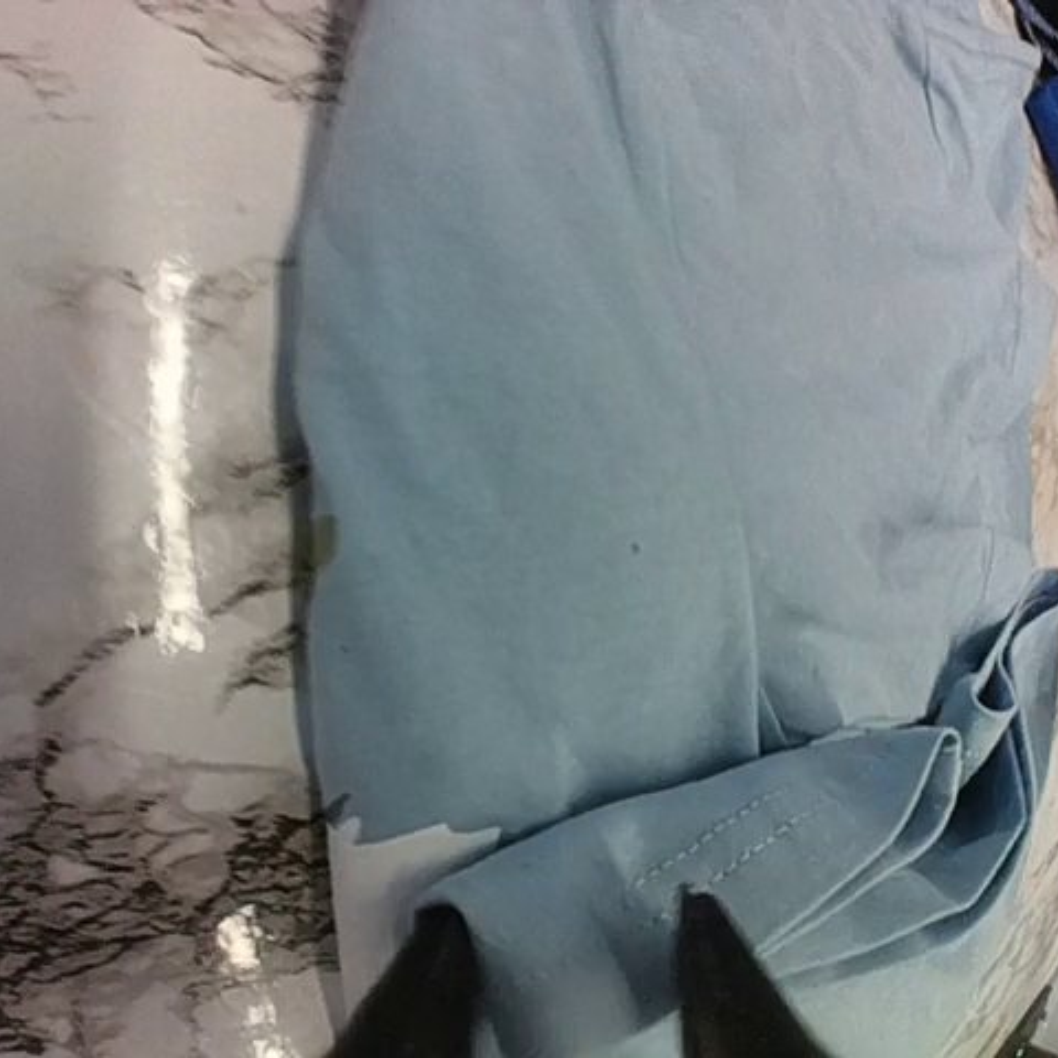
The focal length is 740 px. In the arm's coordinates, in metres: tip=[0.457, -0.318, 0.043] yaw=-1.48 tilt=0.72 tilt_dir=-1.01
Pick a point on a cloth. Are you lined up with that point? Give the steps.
Cloth: at (675, 309)
Where the gripper would land, going straight down: (576, 930)
Offset right in the image ≈ 0.038 m
Offset up in the image ≈ 0.088 m
Image right, in the arm's axes = (cos(yaw), sin(yaw)) = (cos(-1.48), sin(-1.48)) = (0.091, -0.996)
Image up, in the arm's axes = (-sin(yaw), cos(yaw)) = (0.996, 0.091)
Move = offset right × image right + offset up × image up = 0.038 × (0.091, -0.996) + 0.088 × (0.996, 0.091) = (0.091, -0.030) m
New position = tip + move = (0.457, -0.318) + (0.091, -0.030) = (0.548, -0.348) m
Length of the move = √(0.091² + (-0.030)²) = 0.096 m
Lined up (within 0.02 m)? 0.096 ≥ 0.02, so no
